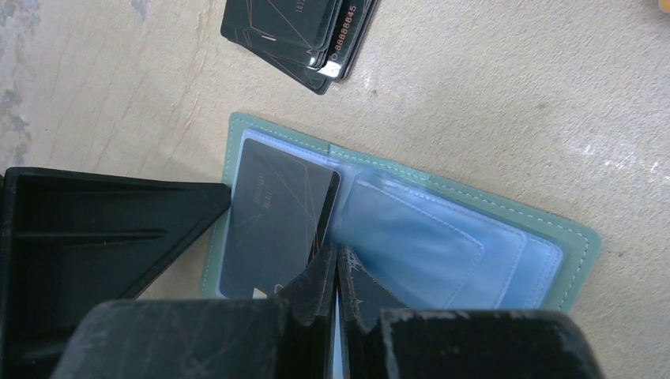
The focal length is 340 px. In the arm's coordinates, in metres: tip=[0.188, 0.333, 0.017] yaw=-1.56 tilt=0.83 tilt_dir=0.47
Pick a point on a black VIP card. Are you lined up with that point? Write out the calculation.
Black VIP card: at (287, 185)
Where the gripper would land if lowered vertically: (344, 250)
Offset right in the image ≈ -0.027 m
Offset up in the image ≈ 0.028 m
Image right, in the arm's axes = (cos(yaw), sin(yaw)) = (cos(-1.56), sin(-1.56)) = (0.011, -1.000)
Image up, in the arm's axes = (-sin(yaw), cos(yaw)) = (1.000, 0.011)
Move = offset right * image right + offset up * image up = -0.027 * (0.011, -1.000) + 0.028 * (1.000, 0.011) = (0.028, 0.027) m
Goal = tip + move = (0.188, 0.333) + (0.028, 0.027) = (0.216, 0.360) m
Distance to move = sqrt(0.028^2 + 0.027^2) = 0.039 m
Lined up (within 0.02 m)? 0.039 >= 0.02, so no
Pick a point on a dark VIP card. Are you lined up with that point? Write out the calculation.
Dark VIP card: at (306, 57)
Where the gripper would land if lowered vertically: (344, 250)
Offset right in the image ≈ -0.012 m
Offset up in the image ≈ 0.083 m
Image right, in the arm's axes = (cos(yaw), sin(yaw)) = (cos(-1.56), sin(-1.56)) = (0.011, -1.000)
Image up, in the arm's axes = (-sin(yaw), cos(yaw)) = (1.000, 0.011)
Move = offset right * image right + offset up * image up = -0.012 * (0.011, -1.000) + 0.083 * (1.000, 0.011) = (0.083, 0.013) m
Goal = tip + move = (0.188, 0.333) + (0.083, 0.013) = (0.271, 0.346) m
Distance to move = sqrt(0.083^2 + 0.013^2) = 0.084 m
Lined up (within 0.02 m)? 0.084 >= 0.02, so no
